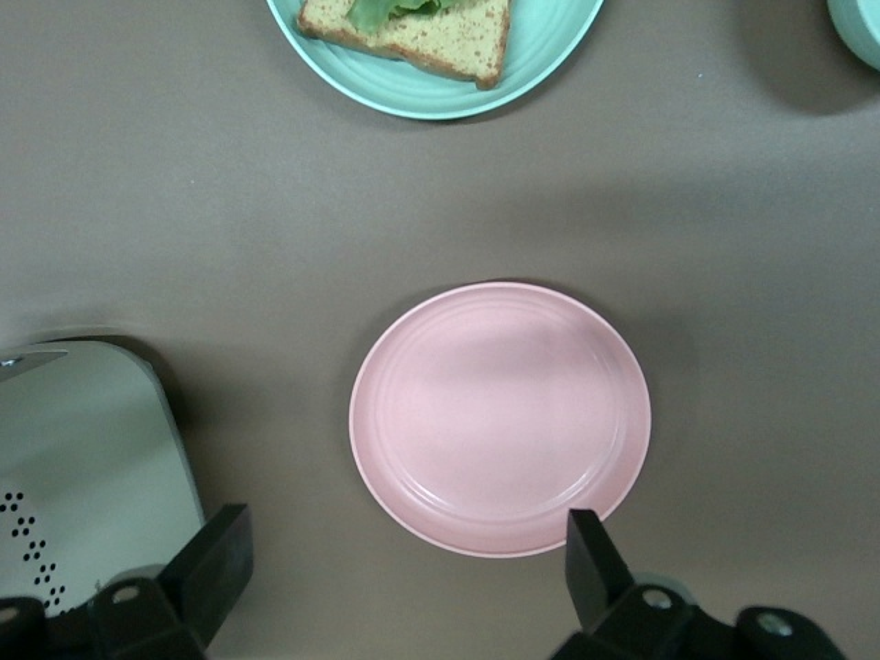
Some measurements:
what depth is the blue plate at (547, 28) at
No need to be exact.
The depth is 30 cm.
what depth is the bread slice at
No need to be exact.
The depth is 29 cm.
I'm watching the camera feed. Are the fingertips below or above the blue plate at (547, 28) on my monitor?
In the 2D image, the fingertips are below the blue plate at (547, 28).
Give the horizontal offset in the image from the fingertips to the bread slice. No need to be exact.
Roughly 2 cm right.
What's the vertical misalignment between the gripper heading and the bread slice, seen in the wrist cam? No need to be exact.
Should be 21 cm up.
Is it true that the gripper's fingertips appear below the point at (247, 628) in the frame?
No.
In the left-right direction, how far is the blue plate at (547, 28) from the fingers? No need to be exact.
My estimate is 7 cm right.
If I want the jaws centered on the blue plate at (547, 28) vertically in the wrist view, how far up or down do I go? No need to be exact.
22 cm up in the tool frame.
